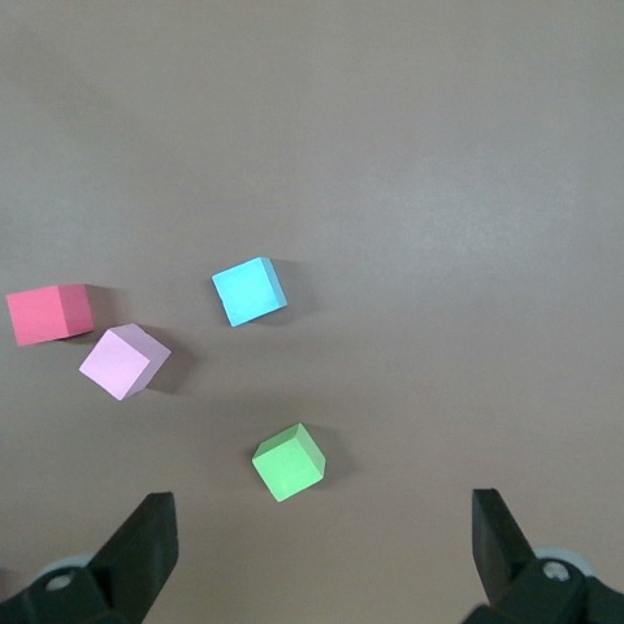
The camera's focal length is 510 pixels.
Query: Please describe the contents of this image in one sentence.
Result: Four coloured blocks, in pinkish red, lilac, blue and green, rest on a plain greyish-brown surface, with two dark gripper fingers visible at the lower edge.
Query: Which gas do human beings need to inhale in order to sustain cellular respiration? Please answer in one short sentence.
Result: Human beings need to inhale oxygen.
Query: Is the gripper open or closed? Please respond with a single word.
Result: Open
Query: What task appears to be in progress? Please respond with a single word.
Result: Grasping
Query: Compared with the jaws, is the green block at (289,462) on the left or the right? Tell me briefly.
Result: left
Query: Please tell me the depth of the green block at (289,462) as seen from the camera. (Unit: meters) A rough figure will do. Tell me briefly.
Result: Roughly 0.57 m from the viewpoint.
